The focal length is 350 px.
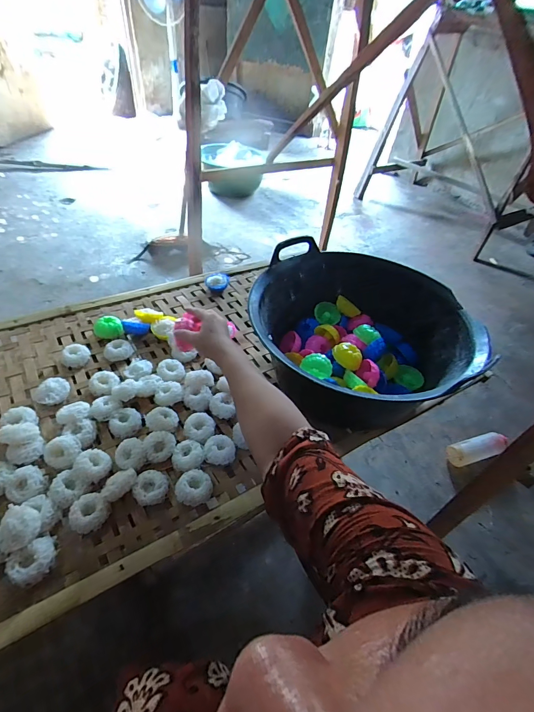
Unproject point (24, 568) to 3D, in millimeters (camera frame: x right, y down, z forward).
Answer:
(-301, 263, 431)

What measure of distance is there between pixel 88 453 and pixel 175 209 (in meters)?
1.66

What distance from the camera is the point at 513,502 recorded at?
2.856ft

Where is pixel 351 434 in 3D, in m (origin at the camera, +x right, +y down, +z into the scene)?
(0.159, 0.147, 0.653)

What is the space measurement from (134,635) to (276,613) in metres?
0.28

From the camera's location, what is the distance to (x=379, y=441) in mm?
1004

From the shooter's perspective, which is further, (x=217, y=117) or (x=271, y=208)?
(x=271, y=208)

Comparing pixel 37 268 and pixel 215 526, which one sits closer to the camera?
pixel 215 526

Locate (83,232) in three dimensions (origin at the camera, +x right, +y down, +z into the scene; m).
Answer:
(-0.901, -0.603, 1.706)

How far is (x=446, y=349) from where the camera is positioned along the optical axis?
0.67 m

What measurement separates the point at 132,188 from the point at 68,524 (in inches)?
82.02

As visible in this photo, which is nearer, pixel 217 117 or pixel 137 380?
pixel 137 380

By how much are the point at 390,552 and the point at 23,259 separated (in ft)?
5.88

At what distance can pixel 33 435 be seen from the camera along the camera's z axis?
54.6cm

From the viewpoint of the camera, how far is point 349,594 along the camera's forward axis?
0.790 feet

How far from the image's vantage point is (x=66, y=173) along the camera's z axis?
2141mm

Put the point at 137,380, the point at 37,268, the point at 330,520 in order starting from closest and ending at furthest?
the point at 330,520
the point at 137,380
the point at 37,268

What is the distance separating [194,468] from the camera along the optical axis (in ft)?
1.80

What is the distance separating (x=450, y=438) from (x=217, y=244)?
133.3 cm

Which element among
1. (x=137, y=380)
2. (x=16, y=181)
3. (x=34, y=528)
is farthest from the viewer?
(x=16, y=181)

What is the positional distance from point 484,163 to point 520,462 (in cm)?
212.2

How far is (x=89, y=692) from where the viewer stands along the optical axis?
610mm

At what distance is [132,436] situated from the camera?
592 millimetres
